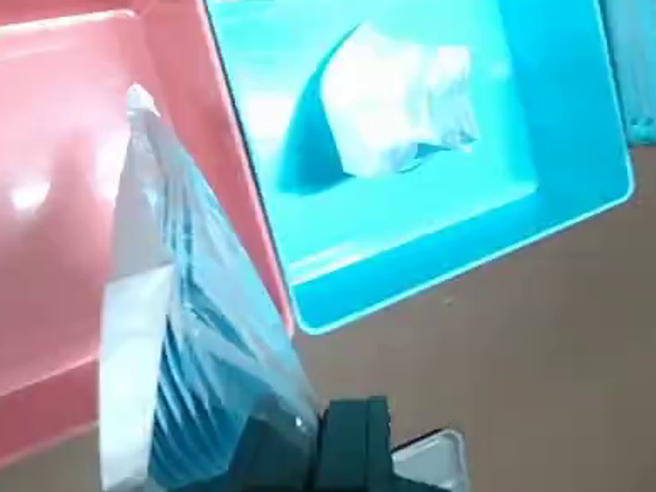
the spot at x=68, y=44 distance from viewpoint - 43.0 cm
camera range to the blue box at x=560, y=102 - 56.6 cm
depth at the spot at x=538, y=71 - 57.7 cm
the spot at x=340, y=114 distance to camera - 49.5 cm
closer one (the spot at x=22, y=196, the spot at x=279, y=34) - The spot at x=22, y=196
